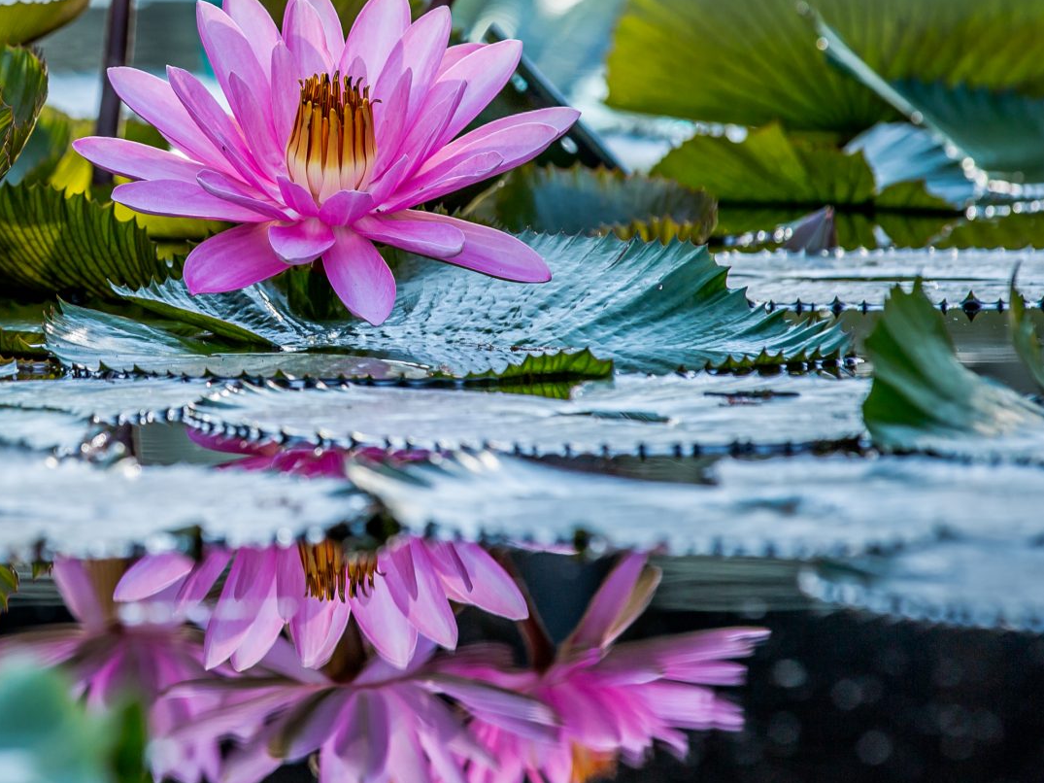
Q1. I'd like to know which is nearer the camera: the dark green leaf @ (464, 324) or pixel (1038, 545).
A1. That's pixel (1038, 545).

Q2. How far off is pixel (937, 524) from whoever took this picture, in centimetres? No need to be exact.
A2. 137 cm.

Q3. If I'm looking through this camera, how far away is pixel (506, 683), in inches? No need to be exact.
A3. It's about 51 in away.

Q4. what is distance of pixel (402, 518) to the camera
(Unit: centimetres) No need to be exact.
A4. Pixel (402, 518) sits about 138 cm away.

